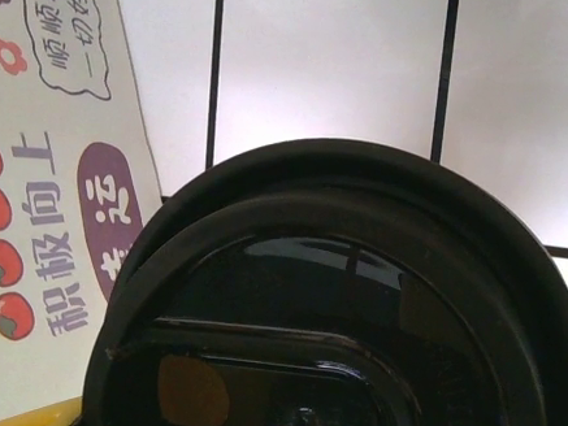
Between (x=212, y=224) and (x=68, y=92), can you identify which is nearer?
(x=212, y=224)

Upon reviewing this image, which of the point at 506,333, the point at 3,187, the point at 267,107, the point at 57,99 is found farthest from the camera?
the point at 267,107

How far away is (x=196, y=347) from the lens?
0.081 meters

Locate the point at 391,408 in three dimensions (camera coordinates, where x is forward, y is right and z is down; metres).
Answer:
(0.071, 0.015, 0.028)

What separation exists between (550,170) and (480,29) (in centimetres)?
5.8

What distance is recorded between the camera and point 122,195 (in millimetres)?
224

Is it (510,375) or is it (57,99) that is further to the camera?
(57,99)

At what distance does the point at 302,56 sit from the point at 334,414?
0.553 feet

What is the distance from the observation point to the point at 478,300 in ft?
0.219

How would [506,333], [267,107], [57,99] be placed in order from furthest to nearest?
[267,107] > [57,99] > [506,333]

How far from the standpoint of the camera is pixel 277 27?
0.219 meters

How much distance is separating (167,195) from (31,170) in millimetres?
72

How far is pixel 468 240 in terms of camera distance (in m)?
0.076

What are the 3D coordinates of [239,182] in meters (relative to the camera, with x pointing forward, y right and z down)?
(0.090, -0.007, -0.005)

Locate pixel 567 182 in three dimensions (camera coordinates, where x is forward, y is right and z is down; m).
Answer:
(0.178, 0.103, -0.011)

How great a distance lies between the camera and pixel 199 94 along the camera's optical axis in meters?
0.236

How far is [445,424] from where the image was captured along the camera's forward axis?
0.234ft

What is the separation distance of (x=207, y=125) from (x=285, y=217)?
16.9 cm

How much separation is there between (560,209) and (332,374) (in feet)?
0.469

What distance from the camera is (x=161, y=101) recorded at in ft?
0.801

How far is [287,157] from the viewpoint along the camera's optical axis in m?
0.085

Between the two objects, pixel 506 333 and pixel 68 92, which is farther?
pixel 68 92

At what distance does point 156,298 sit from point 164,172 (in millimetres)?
171
